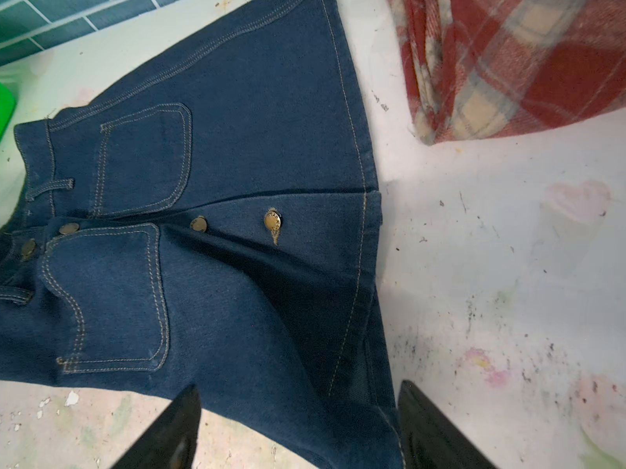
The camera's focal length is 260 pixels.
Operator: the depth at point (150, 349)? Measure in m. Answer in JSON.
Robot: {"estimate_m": 0.201}
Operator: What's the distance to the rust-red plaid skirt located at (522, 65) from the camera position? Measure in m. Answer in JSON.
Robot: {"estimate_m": 0.217}
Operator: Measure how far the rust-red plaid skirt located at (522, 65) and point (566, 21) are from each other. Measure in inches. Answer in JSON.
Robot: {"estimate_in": 1.4}
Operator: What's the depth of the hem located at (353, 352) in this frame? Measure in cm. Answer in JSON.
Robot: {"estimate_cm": 19.8}
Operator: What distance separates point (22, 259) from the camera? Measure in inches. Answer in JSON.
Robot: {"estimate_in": 10.5}
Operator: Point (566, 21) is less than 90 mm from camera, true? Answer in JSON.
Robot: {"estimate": false}
